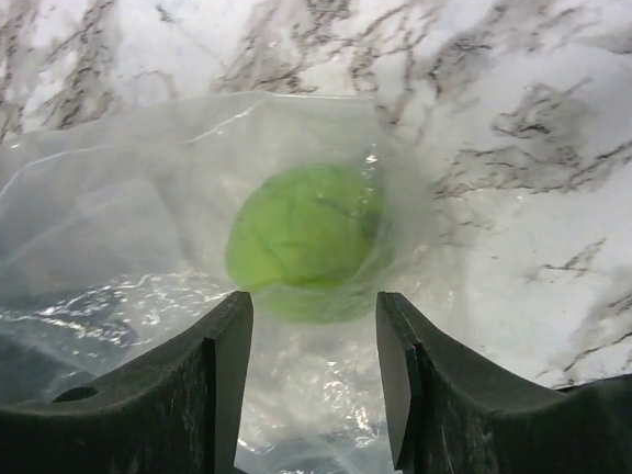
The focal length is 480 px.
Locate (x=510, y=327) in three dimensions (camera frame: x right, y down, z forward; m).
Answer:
(0.092, 0.043, 0.219)

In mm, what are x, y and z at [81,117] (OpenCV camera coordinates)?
(-135, -69, 281)

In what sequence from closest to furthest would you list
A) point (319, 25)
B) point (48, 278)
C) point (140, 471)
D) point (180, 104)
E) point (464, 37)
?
point (140, 471), point (464, 37), point (319, 25), point (180, 104), point (48, 278)

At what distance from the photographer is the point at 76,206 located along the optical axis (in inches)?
11.19

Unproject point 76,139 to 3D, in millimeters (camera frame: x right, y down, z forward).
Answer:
(-141, -57, 285)

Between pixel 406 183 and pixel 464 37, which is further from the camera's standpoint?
pixel 406 183

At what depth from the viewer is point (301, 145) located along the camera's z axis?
0.224m

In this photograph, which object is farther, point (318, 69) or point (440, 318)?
point (440, 318)

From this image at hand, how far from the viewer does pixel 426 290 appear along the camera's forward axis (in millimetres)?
230

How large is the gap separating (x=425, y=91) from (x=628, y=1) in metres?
0.072

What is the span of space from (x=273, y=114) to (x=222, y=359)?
0.473ft

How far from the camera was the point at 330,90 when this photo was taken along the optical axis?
20.7 centimetres

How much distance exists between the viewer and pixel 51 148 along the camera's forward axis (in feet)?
0.961

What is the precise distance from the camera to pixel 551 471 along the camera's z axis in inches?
1.65

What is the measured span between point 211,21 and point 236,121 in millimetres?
45

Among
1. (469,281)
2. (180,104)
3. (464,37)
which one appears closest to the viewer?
(464,37)

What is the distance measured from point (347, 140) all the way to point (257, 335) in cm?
14.4

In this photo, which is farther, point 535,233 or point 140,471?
point 535,233

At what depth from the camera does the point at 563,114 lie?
0.562 ft

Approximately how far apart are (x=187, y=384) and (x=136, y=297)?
224 millimetres

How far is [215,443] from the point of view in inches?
4.04

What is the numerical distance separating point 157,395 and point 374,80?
0.523 ft

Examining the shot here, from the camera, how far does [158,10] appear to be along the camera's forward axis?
22.7 centimetres
